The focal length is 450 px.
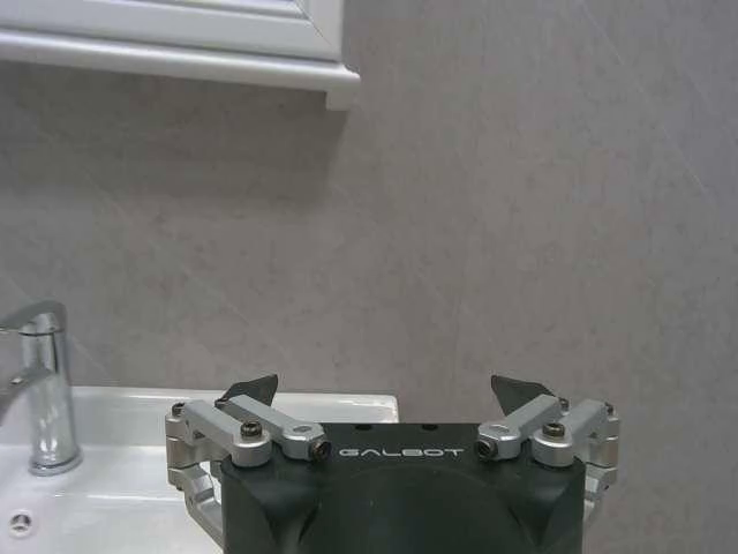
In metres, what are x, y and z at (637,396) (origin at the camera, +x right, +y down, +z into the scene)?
(0.378, 0.161, 0.615)

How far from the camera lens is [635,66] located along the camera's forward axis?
0.535 metres

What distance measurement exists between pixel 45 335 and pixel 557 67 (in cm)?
63.9

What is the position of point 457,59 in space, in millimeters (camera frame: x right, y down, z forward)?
(109, -255, 518)

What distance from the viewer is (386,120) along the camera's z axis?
0.525m

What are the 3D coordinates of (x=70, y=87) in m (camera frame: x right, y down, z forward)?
(-0.322, -0.213, 0.494)

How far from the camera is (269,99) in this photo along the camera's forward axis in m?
0.512

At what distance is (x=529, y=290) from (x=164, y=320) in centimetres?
45.9

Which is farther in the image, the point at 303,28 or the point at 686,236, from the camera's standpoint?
the point at 686,236

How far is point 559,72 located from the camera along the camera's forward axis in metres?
0.529

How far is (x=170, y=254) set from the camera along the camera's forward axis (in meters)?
0.536

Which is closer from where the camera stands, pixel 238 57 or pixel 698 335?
pixel 238 57

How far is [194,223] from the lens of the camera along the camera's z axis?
53.2 centimetres

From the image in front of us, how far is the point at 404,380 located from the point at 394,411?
42 mm

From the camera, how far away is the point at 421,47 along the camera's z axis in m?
0.513

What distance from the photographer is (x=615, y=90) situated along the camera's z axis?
1.766 ft

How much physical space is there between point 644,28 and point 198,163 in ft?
1.796

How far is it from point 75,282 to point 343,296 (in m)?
0.317

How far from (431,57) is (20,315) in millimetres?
517

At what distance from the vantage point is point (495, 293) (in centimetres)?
57.4
